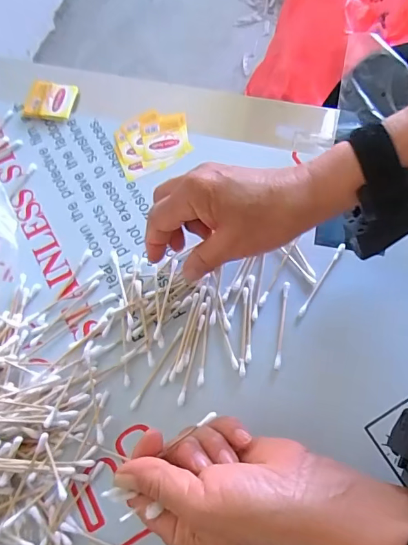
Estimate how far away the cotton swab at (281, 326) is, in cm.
33.9
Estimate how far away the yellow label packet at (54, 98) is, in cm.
42.8
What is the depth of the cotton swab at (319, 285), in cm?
35.1
